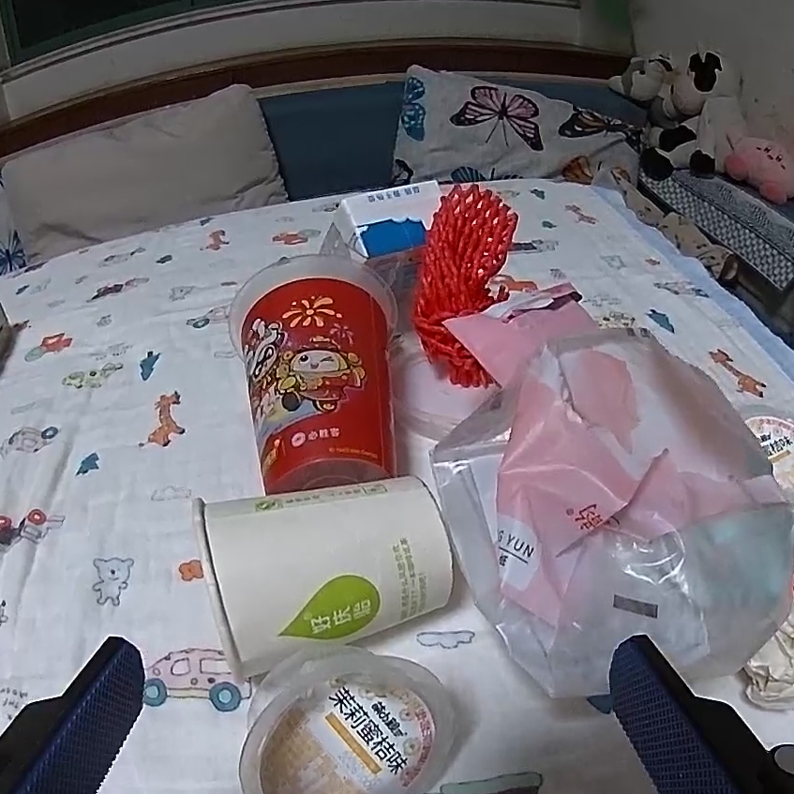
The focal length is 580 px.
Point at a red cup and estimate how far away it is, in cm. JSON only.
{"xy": [313, 322], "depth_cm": 25.6}
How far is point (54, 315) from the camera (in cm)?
45.9
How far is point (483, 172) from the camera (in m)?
1.116
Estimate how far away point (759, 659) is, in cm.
16.8
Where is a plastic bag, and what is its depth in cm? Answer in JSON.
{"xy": [609, 503], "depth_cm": 15.9}
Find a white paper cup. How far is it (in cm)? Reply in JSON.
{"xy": [318, 567], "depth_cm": 18.5}
